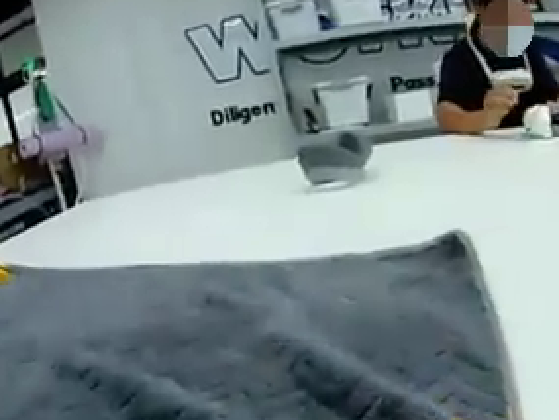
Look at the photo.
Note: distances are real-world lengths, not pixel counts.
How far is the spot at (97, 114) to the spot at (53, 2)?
98.5 cm or so.

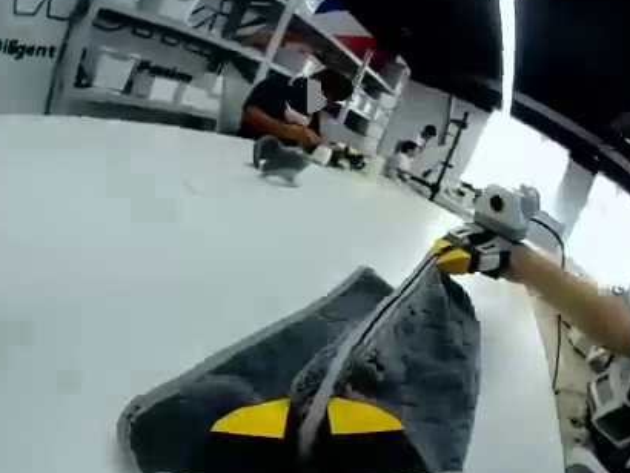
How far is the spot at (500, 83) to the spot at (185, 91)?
459.3 cm or so.

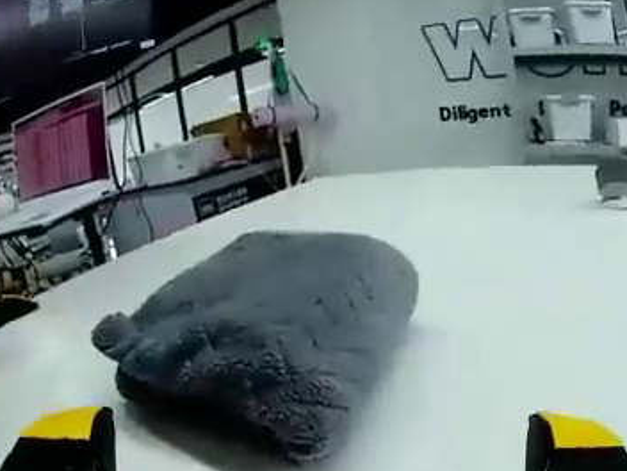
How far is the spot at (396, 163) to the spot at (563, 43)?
153.4 cm or so.

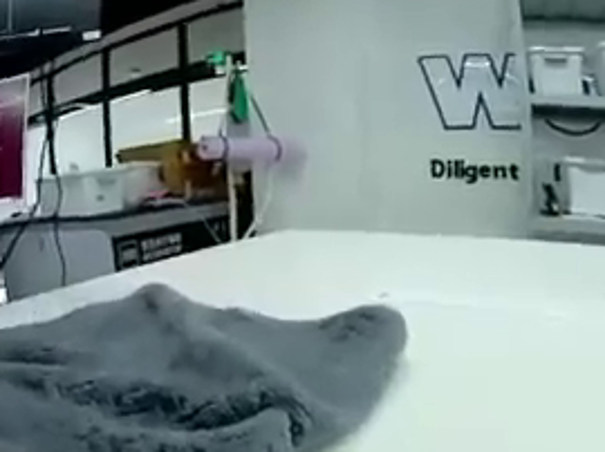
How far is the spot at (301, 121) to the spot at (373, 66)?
56.4 cm or so.

